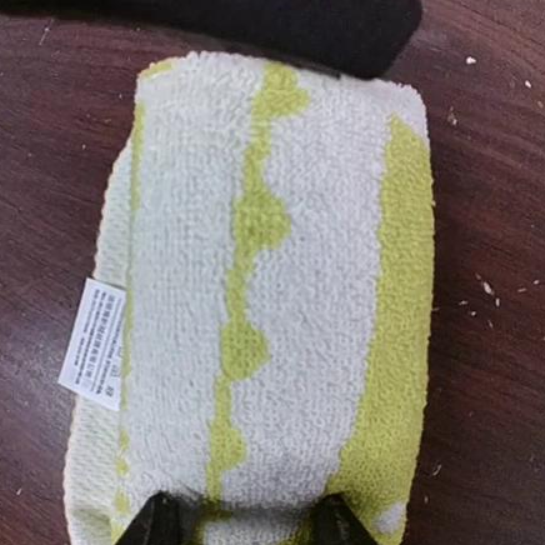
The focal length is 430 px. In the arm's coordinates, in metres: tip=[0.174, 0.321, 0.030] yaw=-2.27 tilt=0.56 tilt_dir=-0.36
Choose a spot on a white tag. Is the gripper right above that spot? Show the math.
White tag: pixel (94, 358)
Spot straight below the gripper: (244, 514)
Gap right in the image ≈ -0.048 m
Gap up in the image ≈ 0.037 m
Image right, in the arm's axes = (cos(yaw), sin(yaw)) = (cos(-2.27), sin(-2.27)) = (-0.644, -0.765)
Image up, in the arm's axes = (-sin(yaw), cos(yaw)) = (0.765, -0.644)
Move = gap right × image right + gap up × image up = -0.048 × (-0.644, -0.765) + 0.037 × (0.765, -0.644) = (0.059, 0.013) m
Goal = tip + move = (0.174, 0.321) + (0.059, 0.013) = (0.233, 0.334) m
Distance to move = √(0.059² + 0.013²) = 0.060 m
Lined up (within 0.02 m)? 0.060 ≥ 0.02, so no
